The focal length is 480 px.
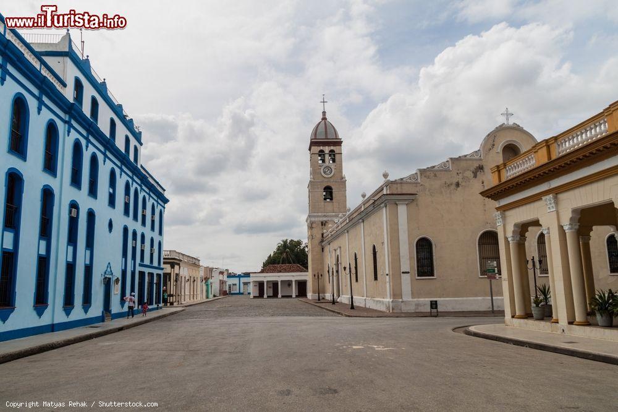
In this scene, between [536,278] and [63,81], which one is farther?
[536,278]

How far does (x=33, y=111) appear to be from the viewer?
16438 millimetres

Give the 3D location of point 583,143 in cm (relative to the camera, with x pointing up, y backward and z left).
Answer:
(168, -1297, -741)

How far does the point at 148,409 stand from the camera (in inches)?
242

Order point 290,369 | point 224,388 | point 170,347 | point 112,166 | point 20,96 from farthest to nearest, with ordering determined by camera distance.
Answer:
1. point 112,166
2. point 20,96
3. point 170,347
4. point 290,369
5. point 224,388

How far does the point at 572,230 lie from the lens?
44.9ft

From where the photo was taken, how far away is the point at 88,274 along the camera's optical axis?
72.1 ft

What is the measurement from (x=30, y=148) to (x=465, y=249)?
22.7 metres

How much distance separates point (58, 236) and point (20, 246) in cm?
287

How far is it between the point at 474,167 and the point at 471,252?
5.21 meters

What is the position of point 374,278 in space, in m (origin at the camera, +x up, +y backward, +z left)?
(-4.86, -32.38, -4.40)

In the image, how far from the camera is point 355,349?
11602 mm

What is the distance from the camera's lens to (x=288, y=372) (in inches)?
339

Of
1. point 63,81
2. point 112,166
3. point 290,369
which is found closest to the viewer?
point 290,369

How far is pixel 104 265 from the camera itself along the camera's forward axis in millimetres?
24266

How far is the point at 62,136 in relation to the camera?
61.5ft

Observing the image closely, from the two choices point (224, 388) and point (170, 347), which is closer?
point (224, 388)

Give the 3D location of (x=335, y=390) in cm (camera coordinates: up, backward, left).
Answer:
(-272, -710, -40)

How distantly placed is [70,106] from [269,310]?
20.2 m

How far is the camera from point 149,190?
3569cm

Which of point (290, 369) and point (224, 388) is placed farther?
point (290, 369)

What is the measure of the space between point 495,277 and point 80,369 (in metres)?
19.2

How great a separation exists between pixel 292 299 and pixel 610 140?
53874 millimetres
